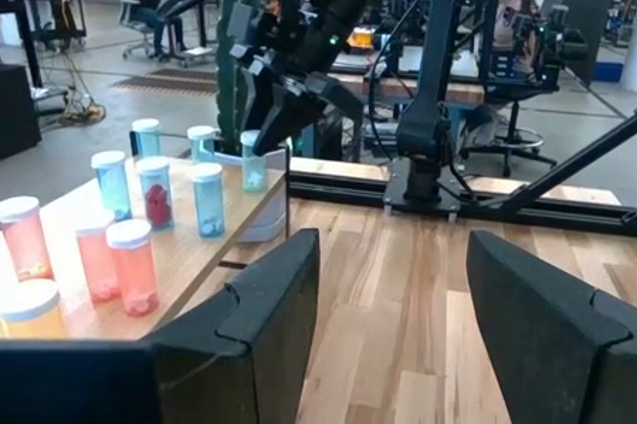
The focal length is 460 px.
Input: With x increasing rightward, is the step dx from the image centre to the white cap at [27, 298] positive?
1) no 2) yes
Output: 1)
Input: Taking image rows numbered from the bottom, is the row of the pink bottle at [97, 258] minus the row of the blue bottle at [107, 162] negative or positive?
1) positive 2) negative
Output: 2)
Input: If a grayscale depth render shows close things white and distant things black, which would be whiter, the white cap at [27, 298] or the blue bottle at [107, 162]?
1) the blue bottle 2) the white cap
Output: 2)
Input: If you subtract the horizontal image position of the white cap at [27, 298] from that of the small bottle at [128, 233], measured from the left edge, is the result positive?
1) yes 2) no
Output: 1)
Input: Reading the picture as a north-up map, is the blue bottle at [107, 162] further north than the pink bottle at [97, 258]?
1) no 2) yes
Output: 2)
